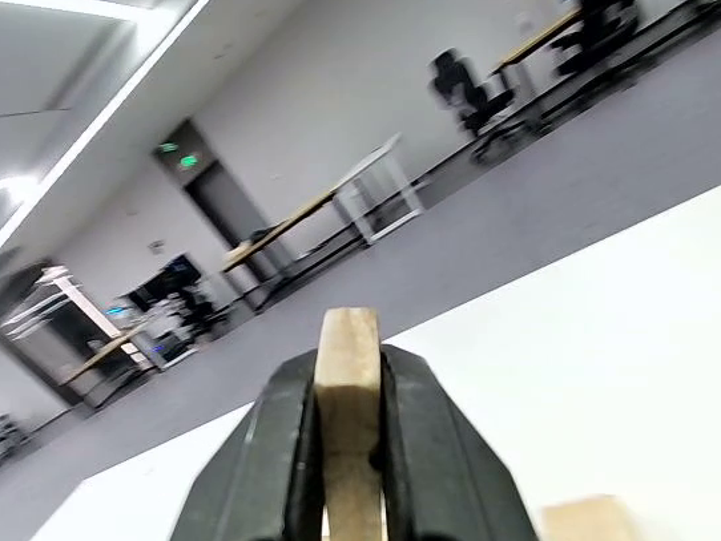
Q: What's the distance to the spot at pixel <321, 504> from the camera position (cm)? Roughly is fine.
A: Depth: 7 cm.
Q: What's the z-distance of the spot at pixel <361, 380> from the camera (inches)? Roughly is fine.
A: It's roughly 3 in from the lens.
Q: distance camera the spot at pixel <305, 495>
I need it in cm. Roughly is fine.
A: Roughly 6 cm.
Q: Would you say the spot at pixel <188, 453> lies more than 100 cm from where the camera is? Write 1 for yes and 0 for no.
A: 0
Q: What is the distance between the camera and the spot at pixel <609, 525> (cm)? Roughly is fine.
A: Approximately 17 cm.
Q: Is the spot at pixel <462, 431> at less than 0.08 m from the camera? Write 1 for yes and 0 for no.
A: 1
